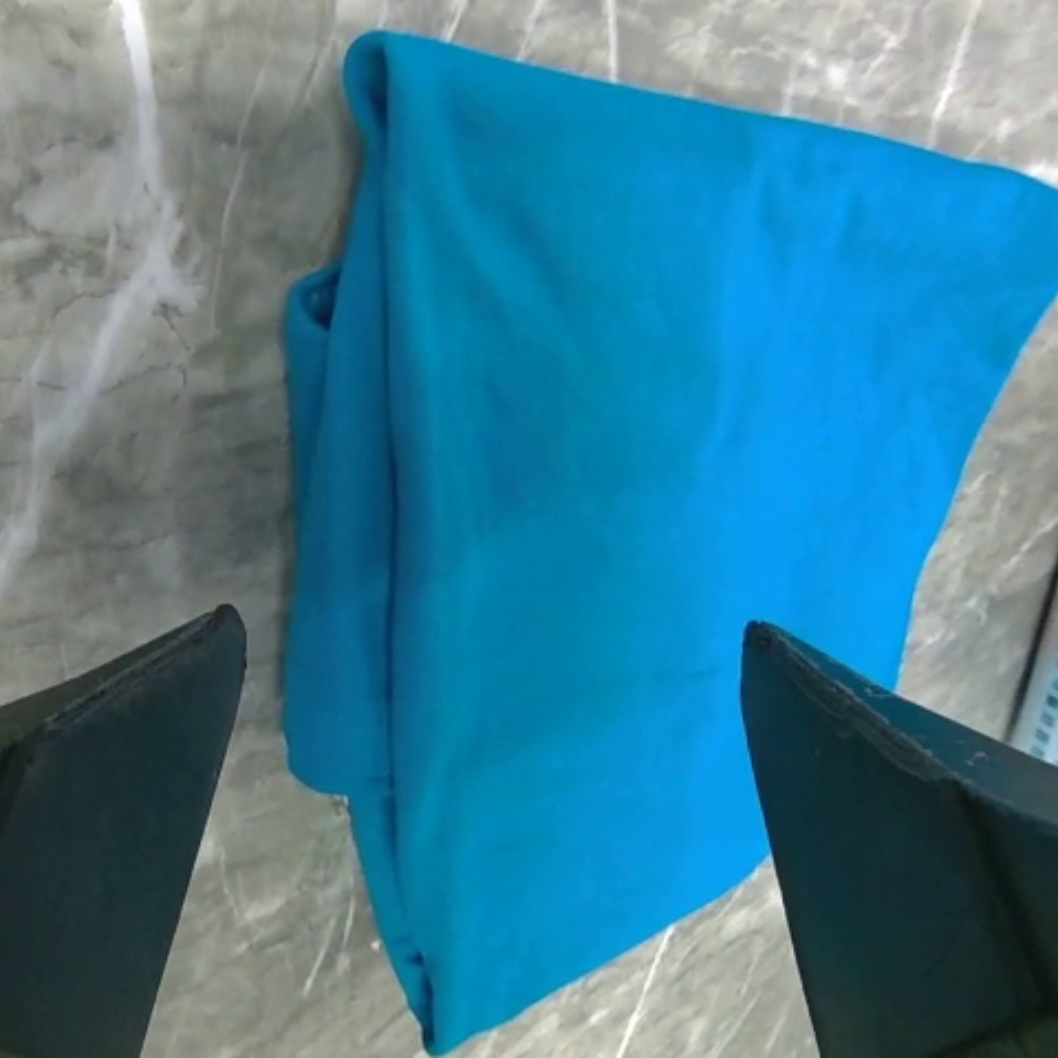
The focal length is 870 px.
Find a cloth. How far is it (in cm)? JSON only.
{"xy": [651, 364], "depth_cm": 20.2}
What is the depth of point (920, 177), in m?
0.229
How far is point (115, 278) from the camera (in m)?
0.156
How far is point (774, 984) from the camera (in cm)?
41.0
